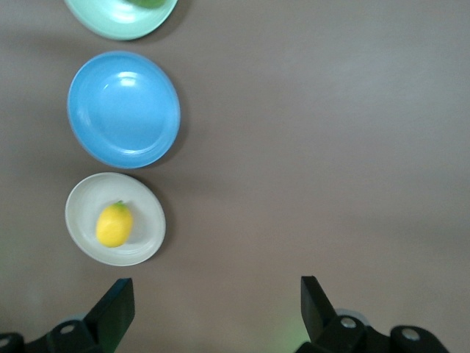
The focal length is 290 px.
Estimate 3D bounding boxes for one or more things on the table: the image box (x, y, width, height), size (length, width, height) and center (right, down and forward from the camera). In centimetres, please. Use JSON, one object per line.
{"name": "blue plate", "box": [68, 51, 112, 117], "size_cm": [19.5, 19.0, 2.6], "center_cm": [-19.4, -11.4, 50.7]}

